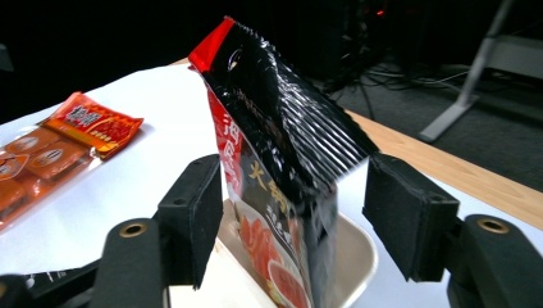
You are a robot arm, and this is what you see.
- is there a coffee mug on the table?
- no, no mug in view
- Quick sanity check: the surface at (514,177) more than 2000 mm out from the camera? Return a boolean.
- False
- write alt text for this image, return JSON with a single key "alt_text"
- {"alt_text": "Robot gripper jaws on either side of a food packet over a light tray on a table, with another packet to the left"}
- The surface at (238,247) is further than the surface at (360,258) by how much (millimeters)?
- 54 mm.
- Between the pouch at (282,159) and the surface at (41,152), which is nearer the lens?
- The pouch at (282,159).
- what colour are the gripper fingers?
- black
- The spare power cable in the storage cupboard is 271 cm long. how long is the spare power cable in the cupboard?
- The spare power cable is 271 cm long.
